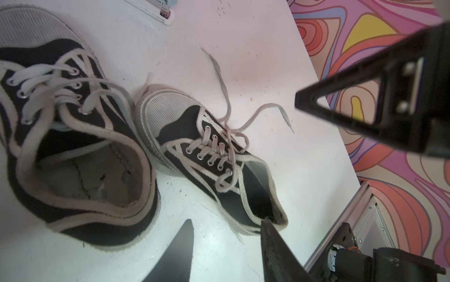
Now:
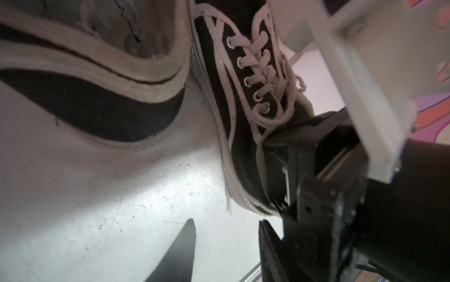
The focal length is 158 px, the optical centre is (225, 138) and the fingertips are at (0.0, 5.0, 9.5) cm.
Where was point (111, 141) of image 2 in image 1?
[113, 246]
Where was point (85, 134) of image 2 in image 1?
[99, 246]
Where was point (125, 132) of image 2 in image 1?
[121, 240]
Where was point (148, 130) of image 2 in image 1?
[135, 234]
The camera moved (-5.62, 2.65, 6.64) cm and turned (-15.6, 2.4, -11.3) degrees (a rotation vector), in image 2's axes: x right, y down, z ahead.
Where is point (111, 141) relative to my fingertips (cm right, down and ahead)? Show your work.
Same point in image 1: (113, 246)
Lens distortion: small, but non-square pixels can throw off triangulation
Estimated depth ≈ 8.2 cm
Right of the camera = (x - centre x) × depth / focal length = (111 - 225) × 8.2 / 158 = -5.9 cm
Down from the camera = (y - centre y) × depth / focal length = (141 - 138) × 8.2 / 158 = 0.2 cm
Offset = (right, down, depth) - fingertips = (-5.9, 0.2, 8.2) - (0.0, 5.0, 9.5) = (-5.9, -4.8, -1.3) cm
Between the fingers? no
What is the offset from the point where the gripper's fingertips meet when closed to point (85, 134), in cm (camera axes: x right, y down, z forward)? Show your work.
Same point in image 1: (99, 246)
Lens distortion: small, but non-square pixels can throw off triangulation
Estimated depth ≈ 7.7 cm
Right of the camera = (x - centre x) × depth / focal length = (85 - 225) × 7.7 / 158 = -6.8 cm
Down from the camera = (y - centre y) × depth / focal length = (134 - 138) × 7.7 / 158 = -0.2 cm
Offset = (right, down, depth) - fingertips = (-6.8, -0.2, 7.7) - (0.0, 5.0, 9.5) = (-6.8, -5.2, -1.8) cm
Between the fingers? no
